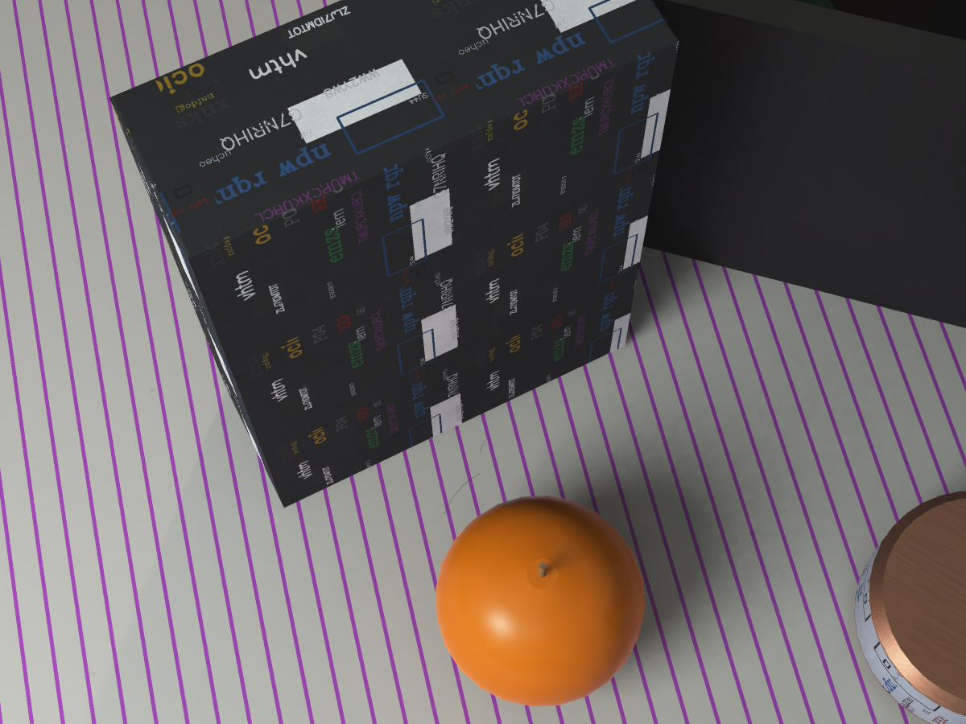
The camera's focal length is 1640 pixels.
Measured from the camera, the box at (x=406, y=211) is 47.7 cm away.
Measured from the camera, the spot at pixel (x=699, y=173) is 61.9 cm away.
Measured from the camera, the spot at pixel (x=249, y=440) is 65.2 cm away.
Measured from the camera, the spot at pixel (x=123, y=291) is 67.8 cm away.
